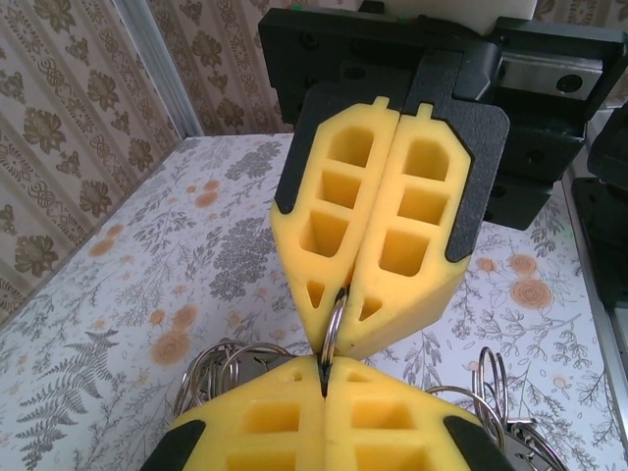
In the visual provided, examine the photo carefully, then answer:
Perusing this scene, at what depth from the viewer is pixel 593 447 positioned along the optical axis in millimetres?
291

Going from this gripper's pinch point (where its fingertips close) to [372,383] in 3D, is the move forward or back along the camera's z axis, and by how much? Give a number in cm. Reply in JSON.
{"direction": "back", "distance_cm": 1.8}

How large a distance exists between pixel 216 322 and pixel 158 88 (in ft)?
1.941

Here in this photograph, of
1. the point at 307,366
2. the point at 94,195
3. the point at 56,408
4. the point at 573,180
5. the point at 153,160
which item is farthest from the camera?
the point at 153,160

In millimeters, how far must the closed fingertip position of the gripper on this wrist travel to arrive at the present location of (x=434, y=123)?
68

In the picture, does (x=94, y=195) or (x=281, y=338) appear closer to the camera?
(x=281, y=338)

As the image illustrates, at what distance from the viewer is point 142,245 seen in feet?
1.940

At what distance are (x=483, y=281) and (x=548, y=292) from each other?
0.063 m

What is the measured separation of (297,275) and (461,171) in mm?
46

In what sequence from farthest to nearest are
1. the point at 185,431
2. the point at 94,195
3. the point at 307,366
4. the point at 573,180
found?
the point at 94,195 > the point at 573,180 > the point at 307,366 > the point at 185,431

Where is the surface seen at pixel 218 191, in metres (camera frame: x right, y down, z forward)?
(-0.171, -0.076, 0.659)

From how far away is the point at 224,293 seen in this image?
19.04 inches

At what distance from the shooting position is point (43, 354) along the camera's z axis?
47.0 cm

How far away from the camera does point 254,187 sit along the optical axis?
647mm

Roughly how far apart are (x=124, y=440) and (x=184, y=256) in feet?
0.820

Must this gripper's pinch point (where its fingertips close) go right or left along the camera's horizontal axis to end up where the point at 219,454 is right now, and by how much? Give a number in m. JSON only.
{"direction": "left", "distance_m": 0.017}

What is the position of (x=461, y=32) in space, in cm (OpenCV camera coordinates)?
(4.2, -5.9, 11.1)

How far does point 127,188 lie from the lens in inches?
29.63

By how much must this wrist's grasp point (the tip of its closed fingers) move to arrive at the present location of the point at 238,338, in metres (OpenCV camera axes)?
(-0.090, 0.080, 0.336)

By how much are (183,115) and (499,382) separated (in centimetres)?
80.5

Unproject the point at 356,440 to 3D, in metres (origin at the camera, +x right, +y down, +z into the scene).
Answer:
(0.006, 0.032, 0.059)

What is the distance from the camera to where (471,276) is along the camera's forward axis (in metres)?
0.427

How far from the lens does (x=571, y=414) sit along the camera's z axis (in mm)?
309

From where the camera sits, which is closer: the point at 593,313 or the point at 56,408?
the point at 593,313

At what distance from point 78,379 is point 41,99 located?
0.438 metres

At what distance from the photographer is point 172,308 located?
1.585 ft

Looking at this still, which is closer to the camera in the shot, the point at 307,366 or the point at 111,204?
the point at 307,366
